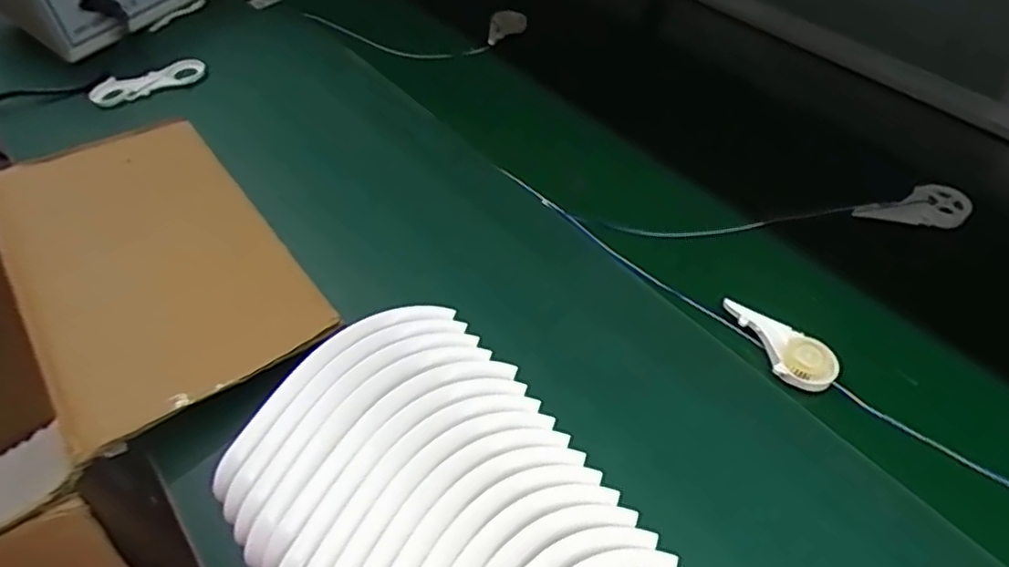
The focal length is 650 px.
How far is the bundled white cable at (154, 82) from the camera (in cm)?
80.9
